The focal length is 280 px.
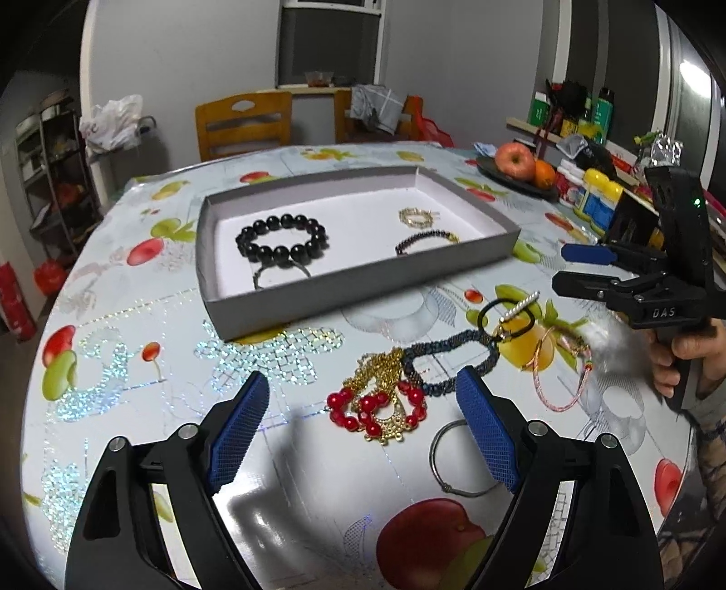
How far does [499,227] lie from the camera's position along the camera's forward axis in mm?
277

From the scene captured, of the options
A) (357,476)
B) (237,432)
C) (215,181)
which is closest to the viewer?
(237,432)

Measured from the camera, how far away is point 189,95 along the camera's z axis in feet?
2.568

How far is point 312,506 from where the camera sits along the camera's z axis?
0.105 metres

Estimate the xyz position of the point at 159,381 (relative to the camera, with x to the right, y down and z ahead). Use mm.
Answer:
(-133, 53, 142)

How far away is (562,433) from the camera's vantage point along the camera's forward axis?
13.1cm

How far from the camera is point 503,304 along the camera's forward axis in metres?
0.220

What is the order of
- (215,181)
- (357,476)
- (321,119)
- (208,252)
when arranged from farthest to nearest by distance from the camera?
(321,119)
(215,181)
(208,252)
(357,476)

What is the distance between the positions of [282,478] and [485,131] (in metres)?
1.419

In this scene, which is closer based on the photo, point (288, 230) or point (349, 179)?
point (288, 230)

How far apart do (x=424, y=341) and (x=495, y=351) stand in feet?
0.172

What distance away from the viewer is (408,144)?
25.60 inches

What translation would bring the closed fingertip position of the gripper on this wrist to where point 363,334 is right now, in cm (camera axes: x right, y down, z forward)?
(0.0, -1.2, 5.6)

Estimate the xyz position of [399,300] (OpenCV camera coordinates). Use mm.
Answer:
(28, 0, 213)

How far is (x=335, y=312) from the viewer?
0.654ft

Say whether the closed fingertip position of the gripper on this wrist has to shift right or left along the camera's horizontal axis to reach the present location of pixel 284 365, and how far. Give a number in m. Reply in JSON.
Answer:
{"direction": "left", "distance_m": 0.048}

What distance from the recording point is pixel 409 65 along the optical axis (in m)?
1.061

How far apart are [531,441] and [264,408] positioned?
103 millimetres

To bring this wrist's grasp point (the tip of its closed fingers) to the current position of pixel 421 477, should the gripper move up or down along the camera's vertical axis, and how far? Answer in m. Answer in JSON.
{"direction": "down", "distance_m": 0.054}

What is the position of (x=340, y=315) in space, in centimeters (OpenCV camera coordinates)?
(-1.6, 1.1, 19.7)

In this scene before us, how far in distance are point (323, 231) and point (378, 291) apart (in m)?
0.094

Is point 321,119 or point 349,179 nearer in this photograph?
point 349,179

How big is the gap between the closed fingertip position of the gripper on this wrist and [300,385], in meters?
0.046

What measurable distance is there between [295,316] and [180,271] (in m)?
0.137

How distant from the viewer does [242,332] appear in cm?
17.2

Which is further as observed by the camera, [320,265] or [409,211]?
[409,211]
